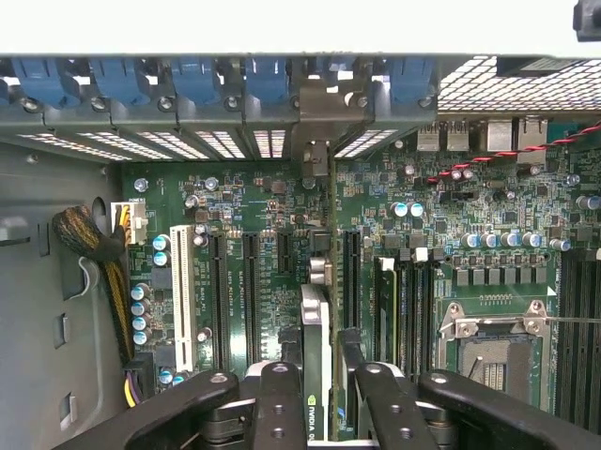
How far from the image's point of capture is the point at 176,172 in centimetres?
22.1

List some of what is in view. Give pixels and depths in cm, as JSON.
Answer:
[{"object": "motherboard", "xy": [273, 201], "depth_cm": 22.5}, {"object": "gpu", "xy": [316, 376], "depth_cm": 16.2}]

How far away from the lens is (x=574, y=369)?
244 mm

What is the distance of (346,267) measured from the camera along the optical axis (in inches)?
8.94

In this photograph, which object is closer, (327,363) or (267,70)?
(267,70)

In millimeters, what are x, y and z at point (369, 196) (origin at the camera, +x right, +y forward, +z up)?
(43, 228, 21)

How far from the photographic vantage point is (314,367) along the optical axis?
161 millimetres

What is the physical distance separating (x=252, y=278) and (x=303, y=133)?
0.116m

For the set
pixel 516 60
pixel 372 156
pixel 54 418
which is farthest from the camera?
pixel 372 156

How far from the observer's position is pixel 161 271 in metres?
0.220

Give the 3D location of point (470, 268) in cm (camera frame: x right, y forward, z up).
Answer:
(10.9, 23.4, -2.5)

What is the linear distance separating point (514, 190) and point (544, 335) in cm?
9.8

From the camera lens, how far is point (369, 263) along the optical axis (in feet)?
0.759

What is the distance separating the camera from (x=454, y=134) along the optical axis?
213 mm

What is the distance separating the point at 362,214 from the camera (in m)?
0.229

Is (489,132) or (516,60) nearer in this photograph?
(516,60)

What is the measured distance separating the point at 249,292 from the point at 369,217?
0.087 metres

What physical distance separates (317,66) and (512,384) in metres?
0.242
